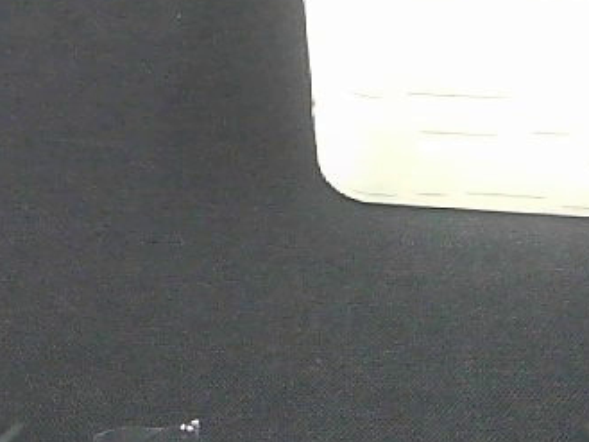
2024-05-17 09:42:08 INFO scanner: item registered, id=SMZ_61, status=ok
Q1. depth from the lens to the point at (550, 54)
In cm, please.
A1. 34.8 cm

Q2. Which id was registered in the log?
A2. SMZ_61

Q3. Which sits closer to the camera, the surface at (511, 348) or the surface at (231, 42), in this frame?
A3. The surface at (511, 348)

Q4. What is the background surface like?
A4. It is a dark grey surface with a fine, woven-looking texture.

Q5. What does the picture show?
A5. A bright white object with a rounded corner sits at the upper right against a dark, textured surface, with a few small shiny specks near the bottom edge.

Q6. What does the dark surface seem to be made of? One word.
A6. Fabric

